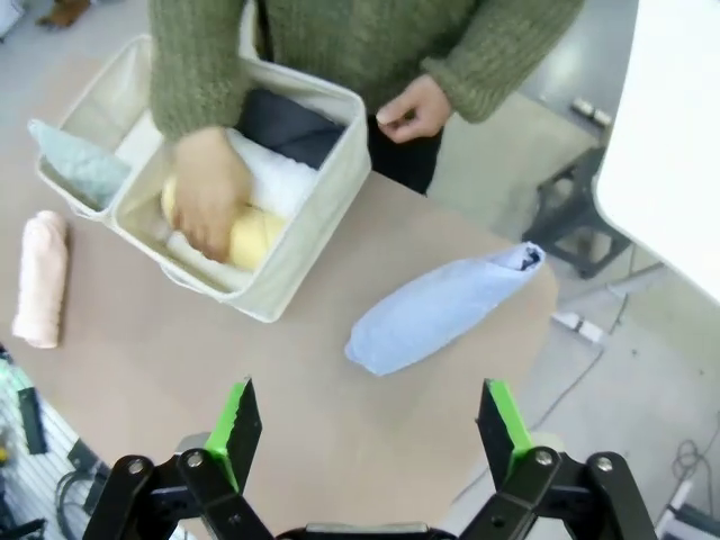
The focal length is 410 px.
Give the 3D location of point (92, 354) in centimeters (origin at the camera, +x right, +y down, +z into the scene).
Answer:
(-42.3, 11.9, 54.2)

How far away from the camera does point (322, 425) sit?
508 millimetres

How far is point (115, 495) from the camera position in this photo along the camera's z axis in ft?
0.258

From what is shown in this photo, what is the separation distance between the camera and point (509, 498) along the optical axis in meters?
0.082

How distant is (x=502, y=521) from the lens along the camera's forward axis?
0.248ft

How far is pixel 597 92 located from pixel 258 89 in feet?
6.279

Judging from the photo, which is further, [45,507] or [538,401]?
[538,401]

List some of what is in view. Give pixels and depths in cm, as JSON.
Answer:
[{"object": "dark grey towel", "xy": [290, 123], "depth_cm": 52.5}, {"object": "pale yellow towel", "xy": [253, 235], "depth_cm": 48.0}, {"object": "white towel", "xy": [276, 181], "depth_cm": 51.0}]

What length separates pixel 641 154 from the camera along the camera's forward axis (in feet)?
1.986

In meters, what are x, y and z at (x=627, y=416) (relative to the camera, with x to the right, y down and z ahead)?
(1.075, 0.554, 1.334)

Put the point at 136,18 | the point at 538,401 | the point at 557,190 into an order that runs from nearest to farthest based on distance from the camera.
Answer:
the point at 538,401
the point at 557,190
the point at 136,18

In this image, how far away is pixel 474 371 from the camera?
51.5 centimetres

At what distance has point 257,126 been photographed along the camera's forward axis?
0.533 m

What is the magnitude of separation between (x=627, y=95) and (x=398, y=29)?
1.675ft

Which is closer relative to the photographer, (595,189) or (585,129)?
(595,189)

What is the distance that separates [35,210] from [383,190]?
26.22 inches

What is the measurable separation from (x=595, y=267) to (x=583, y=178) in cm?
38.6

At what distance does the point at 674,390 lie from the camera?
1.339 m
